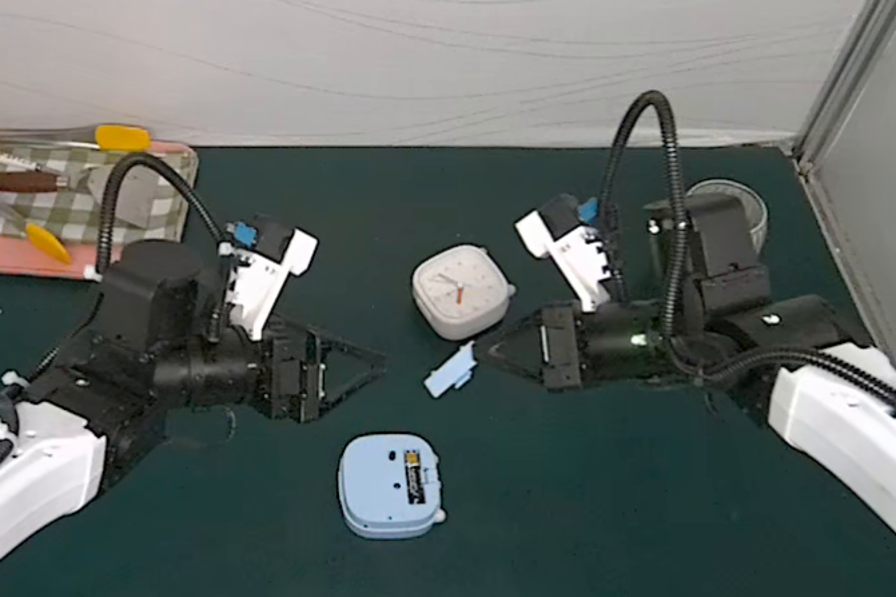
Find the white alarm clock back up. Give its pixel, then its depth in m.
(464, 289), 1.063 m
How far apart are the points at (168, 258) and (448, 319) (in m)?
0.439
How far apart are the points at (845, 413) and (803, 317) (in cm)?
8.0
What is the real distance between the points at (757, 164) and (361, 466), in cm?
70.1
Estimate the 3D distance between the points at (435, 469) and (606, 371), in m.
0.264
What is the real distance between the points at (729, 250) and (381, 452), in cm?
39.5
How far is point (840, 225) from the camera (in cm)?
123.9
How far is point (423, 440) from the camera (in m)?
0.946
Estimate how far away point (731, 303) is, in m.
0.653
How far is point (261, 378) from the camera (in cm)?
73.1
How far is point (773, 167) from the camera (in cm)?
125.6
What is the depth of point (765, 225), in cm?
107.5
